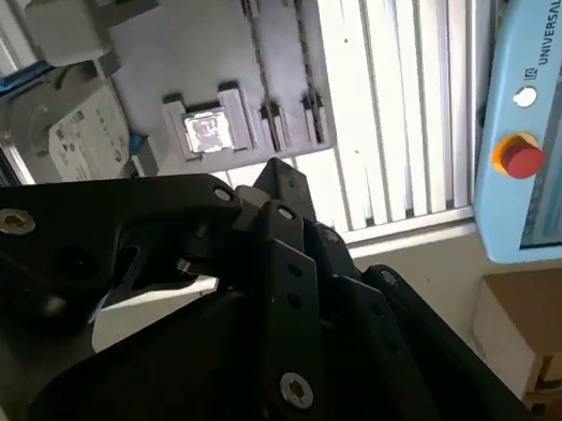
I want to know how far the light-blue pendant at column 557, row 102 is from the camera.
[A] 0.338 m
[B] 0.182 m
A

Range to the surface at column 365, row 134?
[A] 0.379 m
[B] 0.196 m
A

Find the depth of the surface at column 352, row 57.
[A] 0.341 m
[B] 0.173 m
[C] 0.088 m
A

